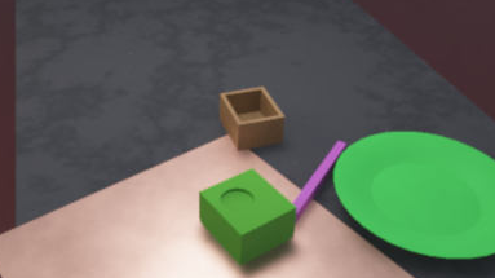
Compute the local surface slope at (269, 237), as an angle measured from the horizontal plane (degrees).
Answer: around 90°
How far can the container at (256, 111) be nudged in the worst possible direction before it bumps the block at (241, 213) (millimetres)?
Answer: around 104 millimetres
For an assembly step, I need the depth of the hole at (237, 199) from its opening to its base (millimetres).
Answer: around 5 millimetres
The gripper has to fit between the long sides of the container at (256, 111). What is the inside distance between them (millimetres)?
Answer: around 62 millimetres
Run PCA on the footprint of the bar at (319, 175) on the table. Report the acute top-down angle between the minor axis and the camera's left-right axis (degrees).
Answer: around 28°
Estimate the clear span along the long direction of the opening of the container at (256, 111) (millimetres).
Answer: around 79 millimetres
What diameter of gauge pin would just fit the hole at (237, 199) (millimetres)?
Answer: around 42 millimetres
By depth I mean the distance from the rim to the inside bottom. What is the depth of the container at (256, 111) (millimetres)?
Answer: around 43 millimetres
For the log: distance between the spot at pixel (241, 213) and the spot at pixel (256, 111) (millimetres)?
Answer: around 295 millimetres
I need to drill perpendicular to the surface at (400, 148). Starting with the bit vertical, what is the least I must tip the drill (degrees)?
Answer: around 21°
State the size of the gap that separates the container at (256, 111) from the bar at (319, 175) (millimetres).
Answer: around 80 millimetres
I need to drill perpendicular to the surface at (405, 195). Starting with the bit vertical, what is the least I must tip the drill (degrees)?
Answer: around 0°
